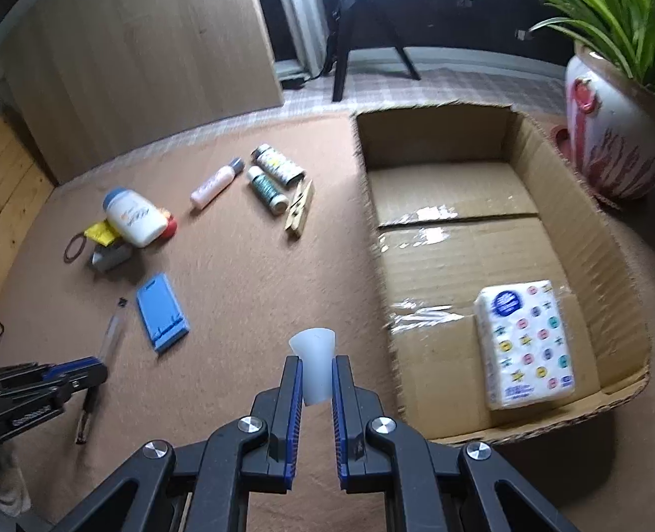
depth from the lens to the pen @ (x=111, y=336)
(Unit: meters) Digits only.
0.240
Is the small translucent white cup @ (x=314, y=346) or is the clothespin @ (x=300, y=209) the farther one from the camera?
clothespin
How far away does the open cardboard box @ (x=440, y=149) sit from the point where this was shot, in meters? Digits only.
0.267
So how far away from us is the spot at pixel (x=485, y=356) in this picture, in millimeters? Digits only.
165
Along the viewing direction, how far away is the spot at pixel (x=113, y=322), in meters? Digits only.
0.247
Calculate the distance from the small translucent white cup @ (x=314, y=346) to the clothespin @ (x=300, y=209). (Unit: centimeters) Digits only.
16.0
